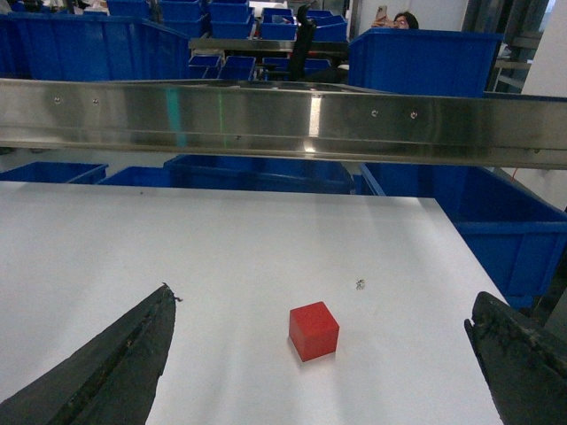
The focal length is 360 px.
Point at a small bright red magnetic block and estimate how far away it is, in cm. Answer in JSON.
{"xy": [314, 330], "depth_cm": 31.4}
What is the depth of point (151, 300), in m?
0.089
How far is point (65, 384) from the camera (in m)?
0.064
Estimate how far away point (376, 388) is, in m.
0.302
